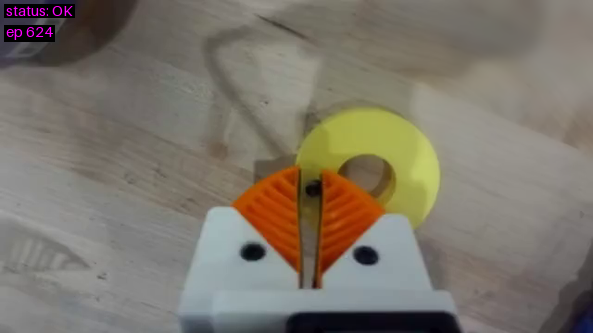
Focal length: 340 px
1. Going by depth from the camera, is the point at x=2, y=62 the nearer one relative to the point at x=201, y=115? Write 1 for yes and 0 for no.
1
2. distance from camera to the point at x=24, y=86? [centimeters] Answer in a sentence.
The point at x=24, y=86 sits 21.1 centimeters from the camera.
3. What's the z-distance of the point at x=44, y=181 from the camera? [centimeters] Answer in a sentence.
From where the picture was taken, the point at x=44, y=181 is about 22.8 centimeters away.
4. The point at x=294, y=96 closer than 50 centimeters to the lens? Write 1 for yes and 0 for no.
1
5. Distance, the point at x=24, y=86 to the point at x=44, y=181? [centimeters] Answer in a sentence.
A straight line from the point at x=24, y=86 to the point at x=44, y=181 would be 6.3 centimeters long.
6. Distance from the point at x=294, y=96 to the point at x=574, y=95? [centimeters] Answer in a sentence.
The actual distance between the point at x=574, y=95 and the point at x=294, y=96 is close to 17.1 centimeters.
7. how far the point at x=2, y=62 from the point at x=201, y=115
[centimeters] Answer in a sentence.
A string stretched from the point at x=2, y=62 to the point at x=201, y=115 would measure 9.7 centimeters.
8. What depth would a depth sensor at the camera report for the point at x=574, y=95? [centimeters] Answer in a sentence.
The point at x=574, y=95 is at a depth of 20.6 centimeters.
